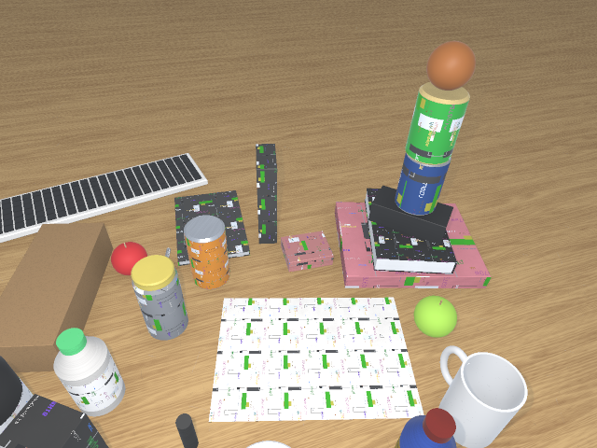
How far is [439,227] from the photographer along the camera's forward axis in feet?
2.393

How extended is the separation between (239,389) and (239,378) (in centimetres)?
1.7

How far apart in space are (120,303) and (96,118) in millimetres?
698

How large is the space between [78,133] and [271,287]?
0.747m

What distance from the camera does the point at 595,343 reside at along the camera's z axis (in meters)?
0.681

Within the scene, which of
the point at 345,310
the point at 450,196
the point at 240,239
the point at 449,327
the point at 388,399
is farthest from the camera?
the point at 450,196

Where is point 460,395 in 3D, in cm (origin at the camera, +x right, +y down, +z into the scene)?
(19.9, 21.1, 51.6)

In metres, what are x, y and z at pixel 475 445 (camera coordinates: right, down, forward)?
(0.230, 0.289, 0.546)

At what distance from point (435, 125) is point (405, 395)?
39.6 cm

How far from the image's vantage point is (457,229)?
832 millimetres

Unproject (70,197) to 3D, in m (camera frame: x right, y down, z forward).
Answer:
(-0.484, -0.056, 0.888)

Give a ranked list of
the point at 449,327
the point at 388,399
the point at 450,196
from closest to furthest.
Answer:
the point at 388,399
the point at 449,327
the point at 450,196

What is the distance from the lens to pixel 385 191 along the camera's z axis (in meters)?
0.795

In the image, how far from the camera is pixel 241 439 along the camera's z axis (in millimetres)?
551

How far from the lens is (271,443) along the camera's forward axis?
42.7 centimetres

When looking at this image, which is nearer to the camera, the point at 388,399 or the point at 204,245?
the point at 388,399

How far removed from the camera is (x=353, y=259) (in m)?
0.759

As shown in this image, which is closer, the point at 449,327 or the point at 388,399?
the point at 388,399

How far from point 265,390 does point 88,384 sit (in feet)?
0.762

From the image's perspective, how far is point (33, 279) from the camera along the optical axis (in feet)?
2.142

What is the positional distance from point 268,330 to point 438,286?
0.317m

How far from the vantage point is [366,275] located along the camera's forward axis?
731 mm

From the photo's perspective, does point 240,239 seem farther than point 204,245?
Yes
